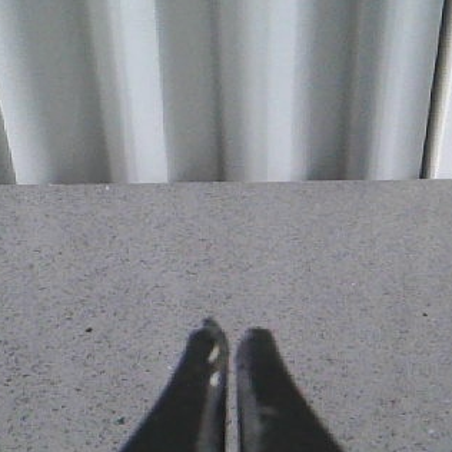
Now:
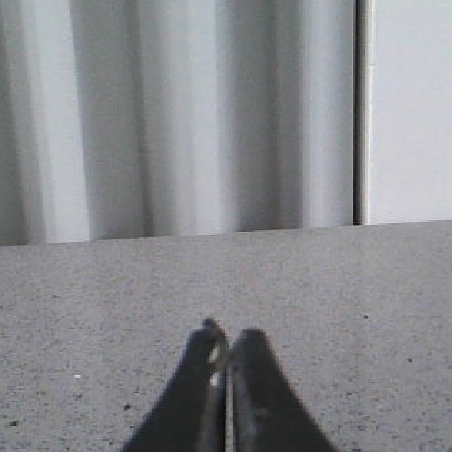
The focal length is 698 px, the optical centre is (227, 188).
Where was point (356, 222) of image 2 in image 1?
[424, 174]
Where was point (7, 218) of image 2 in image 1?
[91, 148]
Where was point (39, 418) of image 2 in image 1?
[137, 410]
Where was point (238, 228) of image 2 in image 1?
[307, 172]
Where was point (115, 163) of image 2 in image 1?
[192, 107]
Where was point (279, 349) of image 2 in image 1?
[340, 347]
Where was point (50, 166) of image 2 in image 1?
[131, 108]
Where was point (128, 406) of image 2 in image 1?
hidden
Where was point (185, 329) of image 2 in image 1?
[257, 312]
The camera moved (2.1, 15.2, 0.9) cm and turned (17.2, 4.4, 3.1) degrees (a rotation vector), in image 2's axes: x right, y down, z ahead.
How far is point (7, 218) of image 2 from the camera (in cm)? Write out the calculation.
Same point in image 1: (91, 148)
Lens distortion: small
Without the rotation = (91, 148) rotated by (-17.2, -4.4, -3.1) degrees = (33, 372)
Shift in y = 372 - 218 = 154 px
Pixels from centre = 372 - 188 = 184 px
Depth = (focal length * move down - pixels from centre * move ahead) / shift = (698 * 15.2 - 184 * 0.9) / 154 = (10609.6 - 165.6) / 154 = 10444 / 154 = 67.8 cm
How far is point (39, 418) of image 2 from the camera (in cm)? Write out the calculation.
Same point in image 1: (137, 410)
Lens distortion: small
Without the rotation = (137, 410) rotated by (-17.2, -4.4, -3.1) degrees = (83, 687)
Shift in y = 687 - 418 = 269 px
Pixels from centre = 687 - 188 = 499 px
Depth = (focal length * move down - pixels from centre * move ahead) / shift = (698 * 15.2 - 499 * 0.9) / 269 = (10609.6 - 449.1) / 269 = 10160.5 / 269 = 37.8 cm
